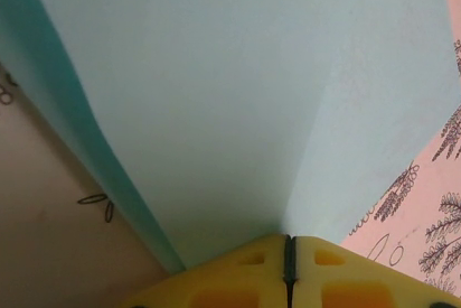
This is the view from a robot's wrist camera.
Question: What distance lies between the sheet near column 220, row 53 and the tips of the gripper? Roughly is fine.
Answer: 5 centimeters.

